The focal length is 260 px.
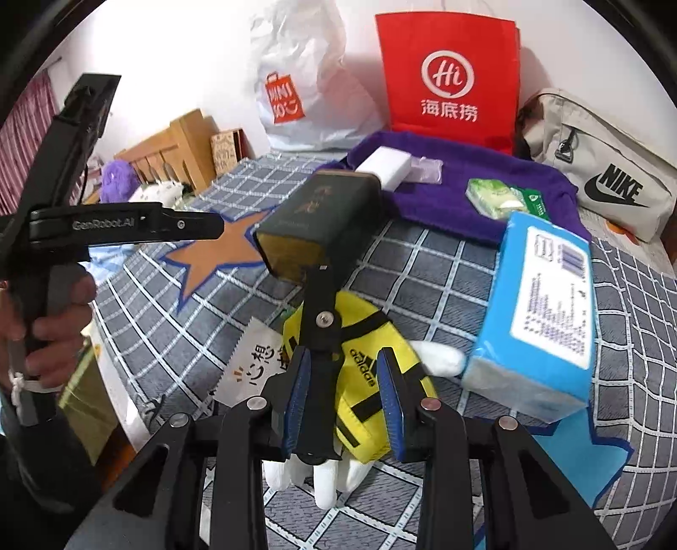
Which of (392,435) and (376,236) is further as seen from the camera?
(376,236)

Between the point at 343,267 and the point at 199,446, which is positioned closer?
the point at 199,446

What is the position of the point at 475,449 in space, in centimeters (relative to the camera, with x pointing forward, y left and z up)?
(6.1, -4.0, -4.9)

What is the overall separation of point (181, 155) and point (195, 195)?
0.200 m

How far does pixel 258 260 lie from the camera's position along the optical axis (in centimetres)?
27.7

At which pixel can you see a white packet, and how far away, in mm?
(254, 364), 156 mm

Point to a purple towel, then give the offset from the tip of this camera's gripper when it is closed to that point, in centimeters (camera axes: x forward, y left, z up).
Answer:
[461, 185], offset (19.2, -16.4, 18.0)

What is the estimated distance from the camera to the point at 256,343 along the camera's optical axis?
0.542ft

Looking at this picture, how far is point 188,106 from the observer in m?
0.701

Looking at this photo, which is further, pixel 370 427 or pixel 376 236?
pixel 376 236

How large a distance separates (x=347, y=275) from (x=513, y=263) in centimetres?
14.4

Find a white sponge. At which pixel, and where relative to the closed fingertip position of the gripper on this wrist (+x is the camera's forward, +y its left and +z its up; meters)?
[387,165], offset (0.177, -0.055, 0.195)

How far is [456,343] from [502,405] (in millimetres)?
62

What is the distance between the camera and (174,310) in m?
0.250

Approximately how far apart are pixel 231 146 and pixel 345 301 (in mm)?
826

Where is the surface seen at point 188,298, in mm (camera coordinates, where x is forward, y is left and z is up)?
(259, 178, -11)

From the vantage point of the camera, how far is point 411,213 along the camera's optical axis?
0.266 metres

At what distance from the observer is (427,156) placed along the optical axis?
37.7 cm

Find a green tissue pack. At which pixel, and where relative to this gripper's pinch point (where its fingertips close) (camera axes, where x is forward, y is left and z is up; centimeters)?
[496, 199], offset (12.2, -17.5, 13.9)

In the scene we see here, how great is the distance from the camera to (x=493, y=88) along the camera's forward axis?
0.841 ft

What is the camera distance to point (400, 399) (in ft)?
0.263

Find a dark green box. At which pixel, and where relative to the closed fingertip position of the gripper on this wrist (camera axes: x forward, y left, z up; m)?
(322, 219), offset (0.078, 0.019, 0.092)

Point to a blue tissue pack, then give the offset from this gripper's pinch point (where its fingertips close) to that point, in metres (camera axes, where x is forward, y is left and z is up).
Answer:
(546,304), offset (0.003, -0.130, 0.026)
